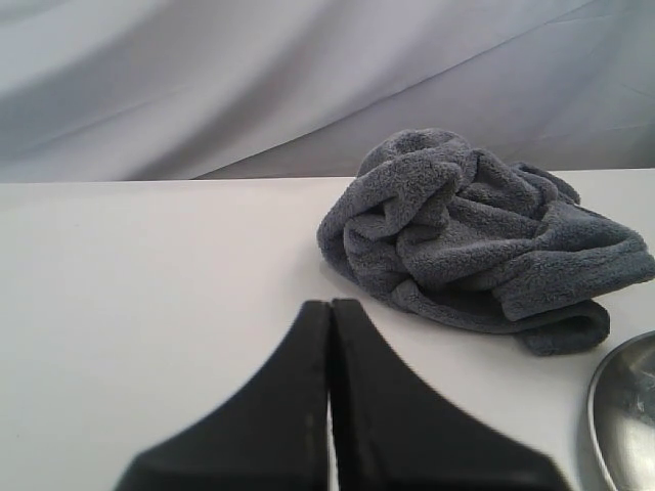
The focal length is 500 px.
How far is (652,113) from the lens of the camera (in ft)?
3.759

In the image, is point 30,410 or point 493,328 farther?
point 493,328

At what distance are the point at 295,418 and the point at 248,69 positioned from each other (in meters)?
1.045

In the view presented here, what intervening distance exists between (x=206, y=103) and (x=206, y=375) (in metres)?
0.803

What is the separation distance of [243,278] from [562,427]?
11.48 inches

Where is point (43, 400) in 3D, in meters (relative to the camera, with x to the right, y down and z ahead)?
(-0.201, 0.127, 0.362)

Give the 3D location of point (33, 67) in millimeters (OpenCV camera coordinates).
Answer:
(-587, -312, 1021)

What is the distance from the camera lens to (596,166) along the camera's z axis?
1198 millimetres

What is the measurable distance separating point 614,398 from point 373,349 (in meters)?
0.311

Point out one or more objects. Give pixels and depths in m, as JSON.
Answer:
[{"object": "towel", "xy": [481, 229], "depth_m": 0.437}]

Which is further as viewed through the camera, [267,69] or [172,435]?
[267,69]

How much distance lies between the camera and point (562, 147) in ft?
3.856

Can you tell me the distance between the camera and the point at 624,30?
3.481 feet

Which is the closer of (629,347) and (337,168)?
(629,347)

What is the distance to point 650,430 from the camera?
1.026 feet

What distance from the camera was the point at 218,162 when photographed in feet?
3.733

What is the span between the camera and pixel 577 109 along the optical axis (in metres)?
1.136

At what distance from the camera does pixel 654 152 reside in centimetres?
118.7
